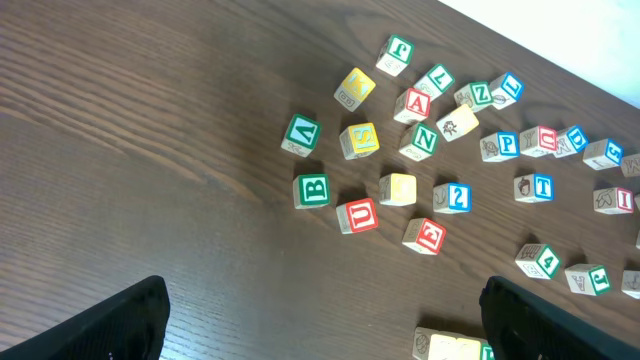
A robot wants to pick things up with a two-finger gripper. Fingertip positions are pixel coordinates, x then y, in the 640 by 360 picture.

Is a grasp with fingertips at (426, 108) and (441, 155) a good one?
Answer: No

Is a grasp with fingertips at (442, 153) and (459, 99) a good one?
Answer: No

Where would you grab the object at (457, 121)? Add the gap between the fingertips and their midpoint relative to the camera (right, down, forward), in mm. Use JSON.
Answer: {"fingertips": [[439, 105], [462, 146]], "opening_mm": 59, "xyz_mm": [162, -68, 407]}

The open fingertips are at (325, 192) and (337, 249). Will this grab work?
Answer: No

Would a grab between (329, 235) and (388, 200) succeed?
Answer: No

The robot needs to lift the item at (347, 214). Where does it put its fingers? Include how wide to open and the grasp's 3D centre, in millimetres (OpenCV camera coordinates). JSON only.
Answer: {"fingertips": [[350, 196], [356, 237]], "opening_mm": 45, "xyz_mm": [33, 39, 349]}

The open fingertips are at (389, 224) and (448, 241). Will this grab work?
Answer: Yes

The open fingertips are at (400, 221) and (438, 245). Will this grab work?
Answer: Yes

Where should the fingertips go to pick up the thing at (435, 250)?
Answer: [[411, 259], [422, 213]]

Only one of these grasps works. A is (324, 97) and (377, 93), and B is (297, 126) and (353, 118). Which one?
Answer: A

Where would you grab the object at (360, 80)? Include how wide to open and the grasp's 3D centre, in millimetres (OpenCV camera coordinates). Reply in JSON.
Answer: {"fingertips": [[334, 79], [367, 108]], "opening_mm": 51, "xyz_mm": [33, -100, 376]}

